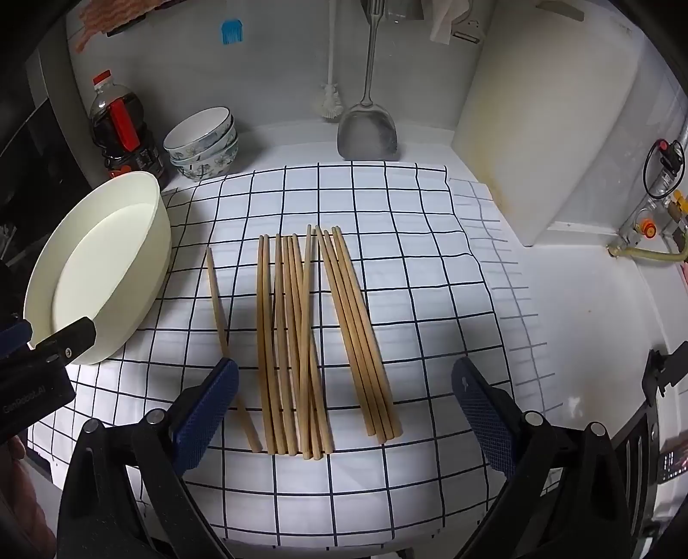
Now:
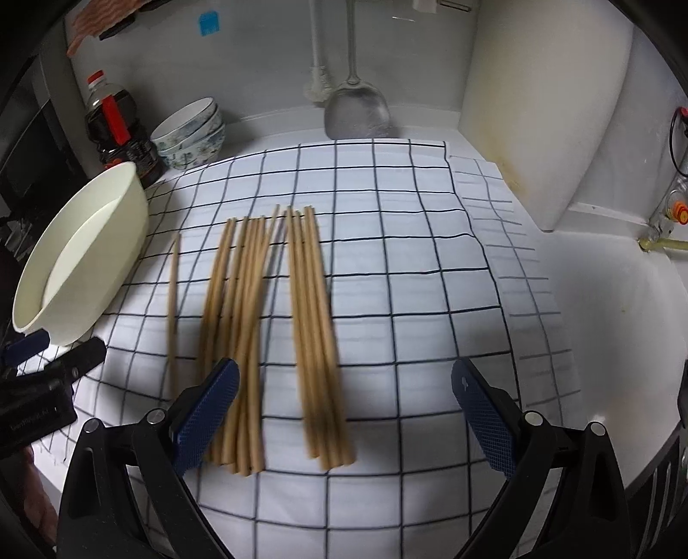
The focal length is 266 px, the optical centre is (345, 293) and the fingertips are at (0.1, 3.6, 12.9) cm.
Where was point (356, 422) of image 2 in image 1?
[400, 404]
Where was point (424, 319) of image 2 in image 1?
[439, 323]
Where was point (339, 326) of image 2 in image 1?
[378, 332]
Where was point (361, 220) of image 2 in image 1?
[382, 240]
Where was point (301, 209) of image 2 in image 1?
[329, 229]
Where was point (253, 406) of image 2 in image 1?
[318, 401]
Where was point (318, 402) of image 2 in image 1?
[371, 392]
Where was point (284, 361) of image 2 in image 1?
[338, 363]
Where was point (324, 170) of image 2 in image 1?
[343, 191]
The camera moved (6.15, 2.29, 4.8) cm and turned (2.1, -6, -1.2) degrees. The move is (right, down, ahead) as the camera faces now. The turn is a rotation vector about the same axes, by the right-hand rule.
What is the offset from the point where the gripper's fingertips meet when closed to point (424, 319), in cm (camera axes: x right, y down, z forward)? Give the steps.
Same point in image 1: (439, 323)
Lens distortion: too large to triangulate
Estimated depth ≈ 19.7 cm
Right of the camera ≈ 6.0 cm
Down from the camera ≈ 2.0 cm
Offset = (right, down, depth) - fingertips = (6.0, 2.0, 19.7) - (0.1, 3.6, 12.9) = (5.9, -1.6, 6.8) cm
Between the fingers? no
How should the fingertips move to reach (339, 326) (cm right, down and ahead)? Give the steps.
Same point in image 1: (378, 332)
Lens distortion: small
Corrected for the turn = (378, 332) rotated by (-2.1, 6, 1.2) degrees = (406, 344)
Disparity in x = 406 - 339 = 67 px
Pixels from centre = 406 - 345 = 61 px
Depth = (focal length · move right - pixels from centre · move ahead) / disparity = (266 · 6.15 - 61 · 4.8) / 67 = (1635.9 - 292.8) / 67 = 1343.1 / 67 = 20.0 cm
Right of the camera = (x - centre x) · depth / focal length = (339 - 345) · 20.0 / 266 = -0.5 cm
Down from the camera = (y - centre y) · depth / focal length = (326 - 293) · 20.0 / 266 = 2.5 cm
Offset = (right, down, depth) - fingertips = (-0.5, 2.5, 20.0) - (0.1, 3.6, 12.9) = (-0.6, -1.1, 7.1) cm
Between the fingers? no
